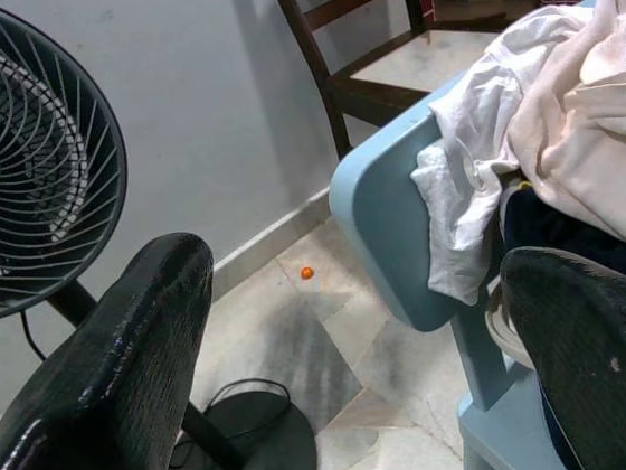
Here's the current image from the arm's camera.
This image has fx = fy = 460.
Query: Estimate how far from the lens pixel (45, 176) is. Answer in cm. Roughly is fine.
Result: around 40 centimeters
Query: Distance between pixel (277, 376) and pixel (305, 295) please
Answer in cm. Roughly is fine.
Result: around 23 centimeters
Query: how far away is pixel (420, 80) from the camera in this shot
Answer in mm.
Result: around 897 millimeters
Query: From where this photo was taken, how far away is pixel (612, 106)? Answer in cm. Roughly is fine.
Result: around 21 centimeters
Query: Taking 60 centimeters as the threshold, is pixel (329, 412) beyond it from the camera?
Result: yep
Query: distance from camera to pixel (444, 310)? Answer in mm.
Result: around 391 millimeters
